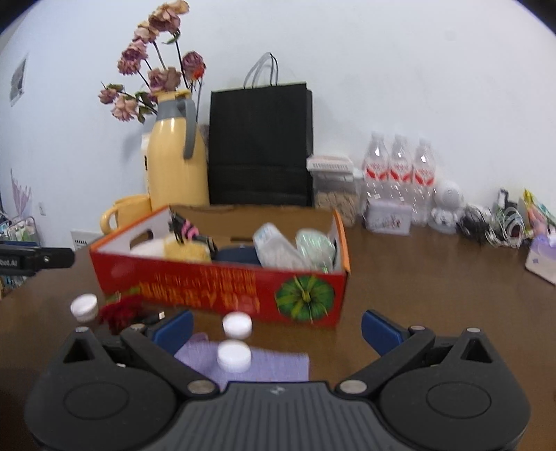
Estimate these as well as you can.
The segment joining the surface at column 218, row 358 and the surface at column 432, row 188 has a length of 61.6 cm.
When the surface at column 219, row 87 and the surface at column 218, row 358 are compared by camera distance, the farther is the surface at column 219, row 87.
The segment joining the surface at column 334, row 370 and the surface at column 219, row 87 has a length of 75.1 cm.
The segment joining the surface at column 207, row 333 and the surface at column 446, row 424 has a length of 25.0 cm.
